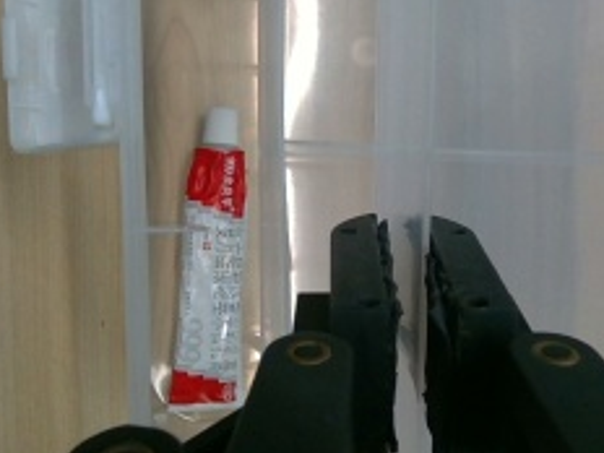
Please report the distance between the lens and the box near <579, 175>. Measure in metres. Roughly 0.179 metres.
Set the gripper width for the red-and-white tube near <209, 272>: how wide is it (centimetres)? I'd estimate 2.3 centimetres.
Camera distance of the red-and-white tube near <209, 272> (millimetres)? Its depth is about 212 millimetres.
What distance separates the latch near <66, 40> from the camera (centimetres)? Maybe 17.3 centimetres.
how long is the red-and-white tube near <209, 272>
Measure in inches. Around 4.5 inches long.
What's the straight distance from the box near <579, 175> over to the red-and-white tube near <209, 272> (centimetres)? About 13.4 centimetres apart.
